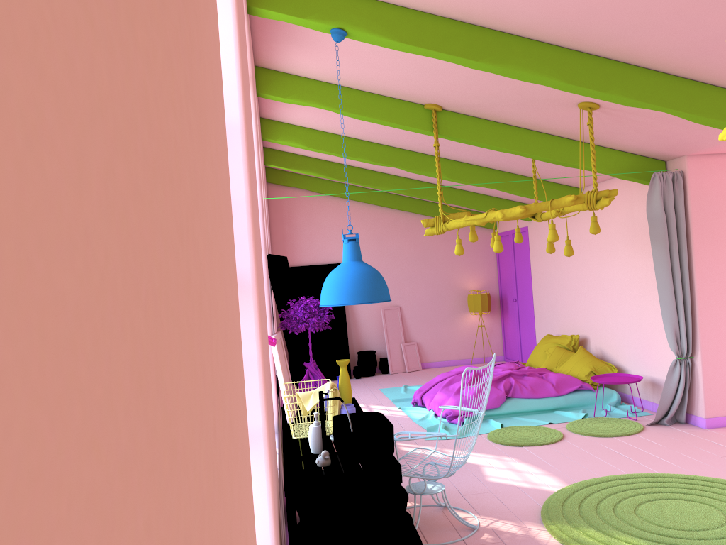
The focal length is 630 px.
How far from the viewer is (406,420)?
814cm

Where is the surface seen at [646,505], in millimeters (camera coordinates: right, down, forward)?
(2086, 1662, 4631)

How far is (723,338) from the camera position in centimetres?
676

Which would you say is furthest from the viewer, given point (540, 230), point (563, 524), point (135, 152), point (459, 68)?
point (540, 230)

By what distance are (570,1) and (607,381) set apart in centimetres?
486

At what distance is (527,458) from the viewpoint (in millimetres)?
6163

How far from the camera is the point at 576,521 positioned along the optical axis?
442 centimetres

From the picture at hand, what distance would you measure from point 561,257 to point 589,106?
14.3ft

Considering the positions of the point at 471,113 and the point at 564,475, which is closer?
the point at 564,475

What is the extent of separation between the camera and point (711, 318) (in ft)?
22.1

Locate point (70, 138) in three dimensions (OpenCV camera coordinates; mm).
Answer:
(-110, -53, 237)

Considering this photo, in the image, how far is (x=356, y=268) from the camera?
4444 millimetres

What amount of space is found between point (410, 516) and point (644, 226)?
578cm

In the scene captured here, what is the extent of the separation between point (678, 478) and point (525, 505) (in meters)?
1.34

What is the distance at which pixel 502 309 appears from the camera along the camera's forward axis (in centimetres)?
1262

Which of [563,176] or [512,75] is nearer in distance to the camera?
[512,75]

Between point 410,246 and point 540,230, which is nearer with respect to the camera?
point 540,230

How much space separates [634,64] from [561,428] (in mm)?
4087

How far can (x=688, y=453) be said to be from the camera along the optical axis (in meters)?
5.93

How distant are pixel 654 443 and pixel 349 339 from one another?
6776mm

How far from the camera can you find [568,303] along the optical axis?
9708mm

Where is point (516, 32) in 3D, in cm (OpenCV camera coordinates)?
(114, -183, 466)

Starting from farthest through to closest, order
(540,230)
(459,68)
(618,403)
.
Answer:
1. (540,230)
2. (618,403)
3. (459,68)
